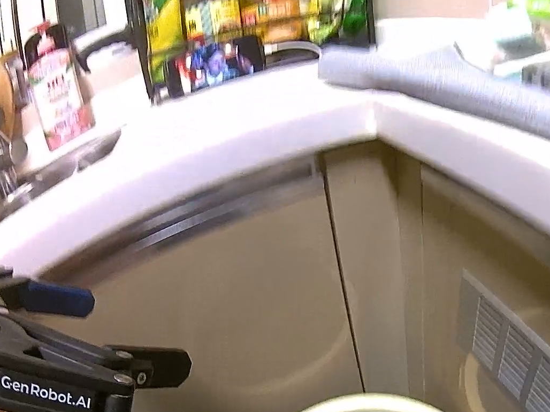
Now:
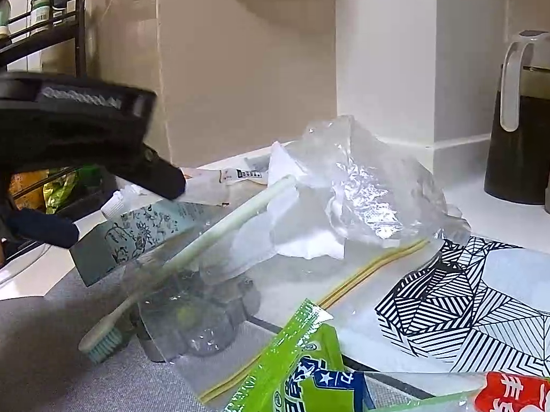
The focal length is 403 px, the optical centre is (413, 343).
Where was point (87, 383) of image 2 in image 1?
hidden
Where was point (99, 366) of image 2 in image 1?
hidden
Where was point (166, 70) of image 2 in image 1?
out of view
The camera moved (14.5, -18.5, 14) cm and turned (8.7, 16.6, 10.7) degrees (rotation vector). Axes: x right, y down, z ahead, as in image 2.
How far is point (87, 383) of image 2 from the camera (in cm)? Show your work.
Same point in image 1: hidden, so can't triangulate
Depth by eye ≈ 17.0 cm
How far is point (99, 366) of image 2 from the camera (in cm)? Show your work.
Same point in image 1: hidden, so can't triangulate
Depth by eye ≈ 18.4 cm
